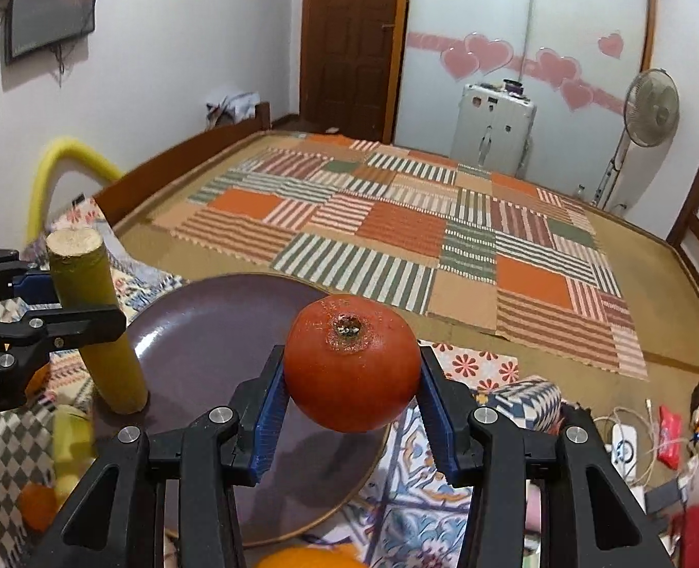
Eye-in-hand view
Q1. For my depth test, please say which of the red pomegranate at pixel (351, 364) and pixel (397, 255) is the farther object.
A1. pixel (397, 255)

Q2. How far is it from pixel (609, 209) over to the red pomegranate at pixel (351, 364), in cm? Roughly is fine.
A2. 211 cm

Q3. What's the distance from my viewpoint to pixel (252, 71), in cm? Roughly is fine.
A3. 181 cm

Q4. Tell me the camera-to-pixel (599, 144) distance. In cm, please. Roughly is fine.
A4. 133 cm

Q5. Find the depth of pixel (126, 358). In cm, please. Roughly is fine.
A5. 14 cm

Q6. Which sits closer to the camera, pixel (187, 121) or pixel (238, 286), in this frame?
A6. pixel (238, 286)

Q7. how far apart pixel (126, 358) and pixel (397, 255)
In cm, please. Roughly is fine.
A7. 53 cm

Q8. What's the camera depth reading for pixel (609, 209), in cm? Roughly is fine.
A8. 141 cm

